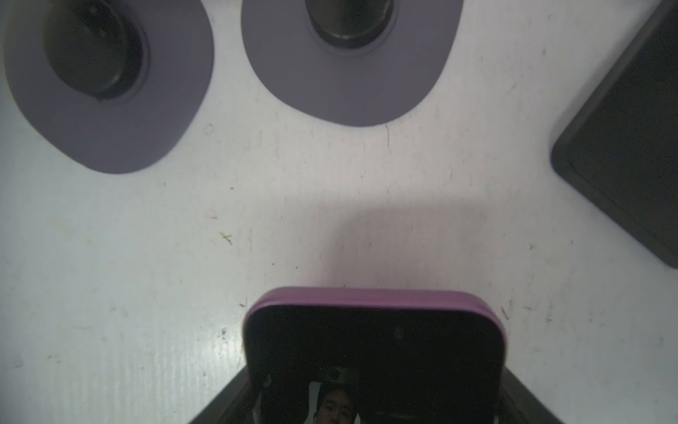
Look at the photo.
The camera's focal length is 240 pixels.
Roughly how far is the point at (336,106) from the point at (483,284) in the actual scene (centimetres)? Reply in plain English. They're about 8.7 cm apart.
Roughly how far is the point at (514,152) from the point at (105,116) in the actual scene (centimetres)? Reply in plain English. They're about 16.4 cm apart.
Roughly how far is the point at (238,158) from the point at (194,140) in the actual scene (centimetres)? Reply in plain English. They're about 2.0 cm apart.
